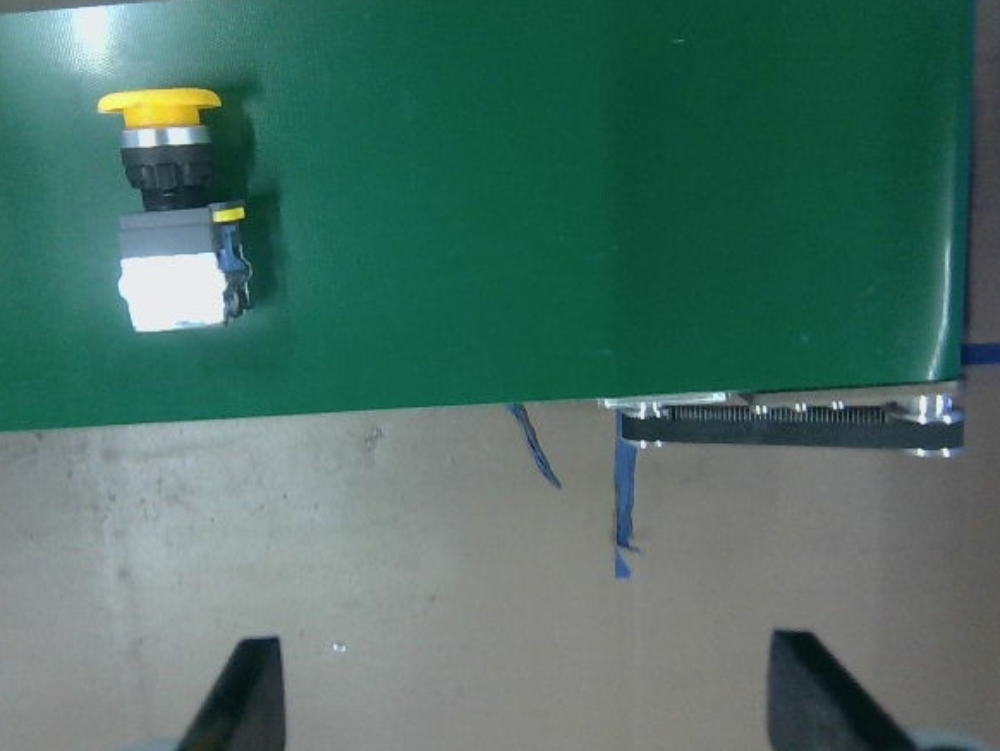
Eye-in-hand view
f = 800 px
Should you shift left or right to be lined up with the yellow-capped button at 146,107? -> Left.
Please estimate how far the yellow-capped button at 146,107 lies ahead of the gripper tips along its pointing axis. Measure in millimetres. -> About 124 mm.
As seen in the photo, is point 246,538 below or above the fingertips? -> Above.
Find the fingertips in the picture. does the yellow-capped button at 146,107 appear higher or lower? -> Higher.
